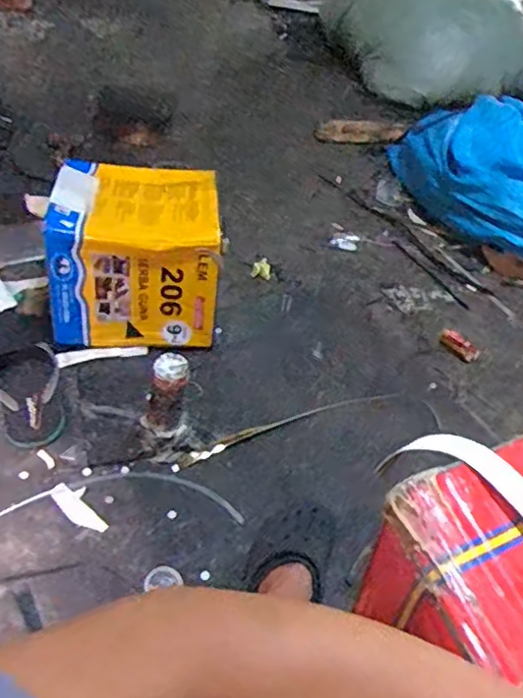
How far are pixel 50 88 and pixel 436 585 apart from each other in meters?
1.961

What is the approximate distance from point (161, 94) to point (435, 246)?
3.107 feet

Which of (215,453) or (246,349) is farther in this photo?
(246,349)

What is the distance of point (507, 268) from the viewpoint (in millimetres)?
1346

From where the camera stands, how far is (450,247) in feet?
4.591

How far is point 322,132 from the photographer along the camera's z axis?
1718mm

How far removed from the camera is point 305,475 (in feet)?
3.124

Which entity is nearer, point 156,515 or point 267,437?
point 156,515

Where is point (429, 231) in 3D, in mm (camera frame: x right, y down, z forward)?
(394, -276, 1436)

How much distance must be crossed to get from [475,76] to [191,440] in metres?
1.534

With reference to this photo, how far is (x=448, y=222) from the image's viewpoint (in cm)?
140.6

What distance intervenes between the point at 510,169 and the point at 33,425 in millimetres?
1045

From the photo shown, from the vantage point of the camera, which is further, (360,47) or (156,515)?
(360,47)

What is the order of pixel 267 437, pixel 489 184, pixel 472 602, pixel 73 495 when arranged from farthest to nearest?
pixel 489 184 → pixel 267 437 → pixel 73 495 → pixel 472 602

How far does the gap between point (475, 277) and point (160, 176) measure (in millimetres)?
727

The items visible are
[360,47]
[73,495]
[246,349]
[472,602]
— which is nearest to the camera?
[472,602]

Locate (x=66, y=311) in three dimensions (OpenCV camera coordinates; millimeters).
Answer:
(-300, -59, 981)

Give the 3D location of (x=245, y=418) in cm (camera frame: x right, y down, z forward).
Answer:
(-2.7, 11.7, 107.2)

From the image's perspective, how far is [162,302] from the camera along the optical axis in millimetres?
998

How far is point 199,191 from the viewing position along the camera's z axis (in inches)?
39.07

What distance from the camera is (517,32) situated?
1783 mm

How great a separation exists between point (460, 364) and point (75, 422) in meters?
0.671

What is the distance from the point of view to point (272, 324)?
1171 mm
